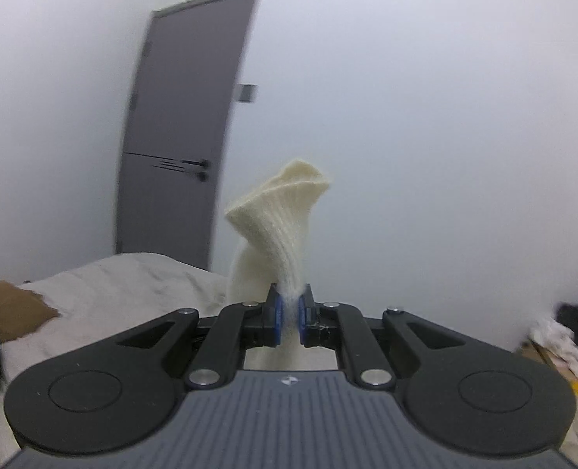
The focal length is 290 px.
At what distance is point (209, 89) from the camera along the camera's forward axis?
3.982 ft

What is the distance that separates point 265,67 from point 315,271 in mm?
889

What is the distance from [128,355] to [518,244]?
3.938ft

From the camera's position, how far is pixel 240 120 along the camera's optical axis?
1.182 meters

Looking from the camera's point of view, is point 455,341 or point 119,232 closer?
point 455,341

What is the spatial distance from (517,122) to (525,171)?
0.594ft

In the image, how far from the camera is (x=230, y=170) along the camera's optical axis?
1238mm

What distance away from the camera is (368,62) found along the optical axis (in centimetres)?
94.2

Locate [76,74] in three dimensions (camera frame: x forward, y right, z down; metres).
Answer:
(1.034, -1.096, -0.815)

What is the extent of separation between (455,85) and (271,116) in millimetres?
741

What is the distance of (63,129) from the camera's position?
1100 mm

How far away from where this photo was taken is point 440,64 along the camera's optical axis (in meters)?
0.837

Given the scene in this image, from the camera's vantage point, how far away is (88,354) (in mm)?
60

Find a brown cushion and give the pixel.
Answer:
(15, 309)

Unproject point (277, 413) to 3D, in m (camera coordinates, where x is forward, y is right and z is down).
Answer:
(0.051, -0.002, 0.036)

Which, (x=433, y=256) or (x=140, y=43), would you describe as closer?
(x=433, y=256)

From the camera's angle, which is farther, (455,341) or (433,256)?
(433,256)

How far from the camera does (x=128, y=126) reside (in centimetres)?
145.3

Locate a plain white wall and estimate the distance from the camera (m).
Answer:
(409,115), 0.934 m
